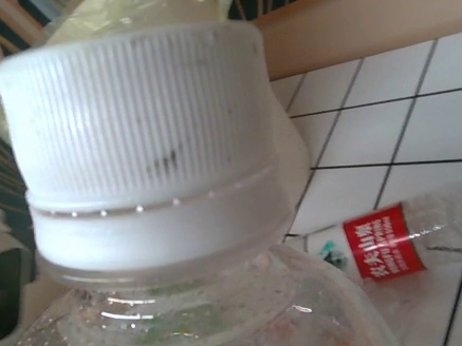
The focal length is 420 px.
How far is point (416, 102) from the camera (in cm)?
48.4
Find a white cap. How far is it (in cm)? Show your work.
Position in the image: (144, 146)
Edge pixels: (123, 34), (165, 268)
Size in the image = √((165 - 123)² + (268 - 34)²) = 238 px
Actual size ≈ 3.5 cm
Distance from the camera = focal length · actual size / size in the image = 420 · 3.5 / 238 = 6.2 cm
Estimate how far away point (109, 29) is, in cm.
31.5
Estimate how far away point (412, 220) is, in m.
0.336
